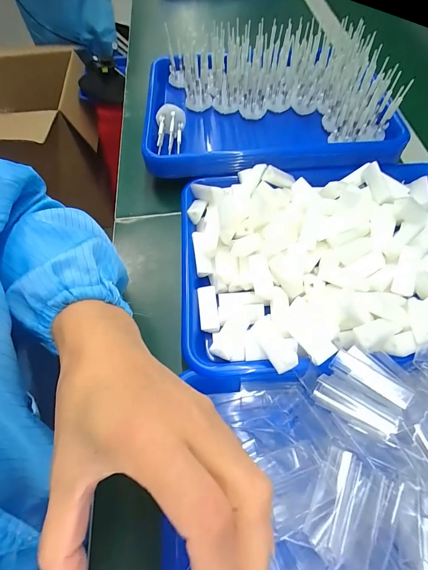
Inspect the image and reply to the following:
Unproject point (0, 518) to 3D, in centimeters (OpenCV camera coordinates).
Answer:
(-11.5, 12.6, 16.4)

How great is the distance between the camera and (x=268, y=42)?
436mm

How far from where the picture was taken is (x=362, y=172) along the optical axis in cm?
36.0

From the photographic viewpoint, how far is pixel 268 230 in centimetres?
32.1

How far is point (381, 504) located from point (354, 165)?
352mm

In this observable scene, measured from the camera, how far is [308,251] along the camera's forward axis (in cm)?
31.4

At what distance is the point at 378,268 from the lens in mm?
306

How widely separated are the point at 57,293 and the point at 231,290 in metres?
0.169

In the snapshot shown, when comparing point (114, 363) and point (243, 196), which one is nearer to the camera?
point (114, 363)

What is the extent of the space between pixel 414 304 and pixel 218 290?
0.184m

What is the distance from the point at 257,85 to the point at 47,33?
111.9cm

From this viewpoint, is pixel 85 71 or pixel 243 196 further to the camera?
pixel 85 71

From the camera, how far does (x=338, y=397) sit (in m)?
0.233

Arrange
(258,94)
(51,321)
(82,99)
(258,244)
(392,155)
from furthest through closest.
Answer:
(82,99) → (258,94) → (392,155) → (258,244) → (51,321)

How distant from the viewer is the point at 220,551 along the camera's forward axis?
0.104m

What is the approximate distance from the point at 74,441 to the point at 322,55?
0.532 metres

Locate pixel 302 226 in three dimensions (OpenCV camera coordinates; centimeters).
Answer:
(9.2, -6.1, 31.7)

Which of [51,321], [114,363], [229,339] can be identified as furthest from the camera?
[229,339]

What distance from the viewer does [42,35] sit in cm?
111.8

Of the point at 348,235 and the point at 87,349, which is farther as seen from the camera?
the point at 348,235

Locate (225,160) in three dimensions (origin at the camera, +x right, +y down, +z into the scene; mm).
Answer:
(13, -150, 370)

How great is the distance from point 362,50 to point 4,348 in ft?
1.684

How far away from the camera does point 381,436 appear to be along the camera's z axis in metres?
0.222
